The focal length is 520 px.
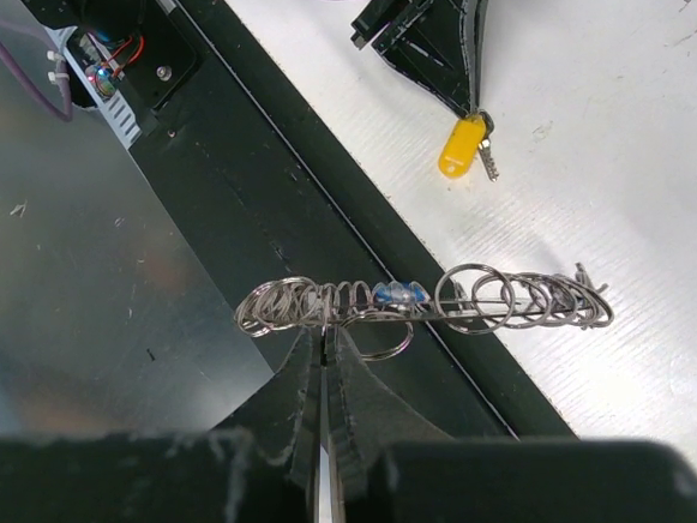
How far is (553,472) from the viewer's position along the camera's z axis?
0.03 m

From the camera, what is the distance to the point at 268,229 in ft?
1.46

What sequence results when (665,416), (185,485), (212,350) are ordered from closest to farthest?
(185,485) < (665,416) < (212,350)

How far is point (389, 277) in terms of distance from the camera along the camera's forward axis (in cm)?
40.9

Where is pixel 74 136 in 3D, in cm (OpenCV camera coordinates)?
(-28.2, -12.9, 52.3)

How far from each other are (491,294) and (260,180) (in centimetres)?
21.4

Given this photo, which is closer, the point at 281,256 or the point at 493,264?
the point at 493,264

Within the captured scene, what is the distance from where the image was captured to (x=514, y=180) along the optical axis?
377mm

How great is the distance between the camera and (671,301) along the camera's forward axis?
0.34 m

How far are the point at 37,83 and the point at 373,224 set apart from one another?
1.343 ft

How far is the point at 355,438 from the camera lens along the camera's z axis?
0.07 meters

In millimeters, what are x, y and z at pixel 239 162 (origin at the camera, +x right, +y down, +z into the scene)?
(-97, -87, 455)

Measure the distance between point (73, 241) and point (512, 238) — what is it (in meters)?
0.43

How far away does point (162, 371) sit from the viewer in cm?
47.9

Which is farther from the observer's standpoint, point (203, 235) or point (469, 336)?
point (203, 235)

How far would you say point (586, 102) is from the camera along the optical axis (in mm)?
363

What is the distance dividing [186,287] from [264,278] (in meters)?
0.08

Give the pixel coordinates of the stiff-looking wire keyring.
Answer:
[420, 304]
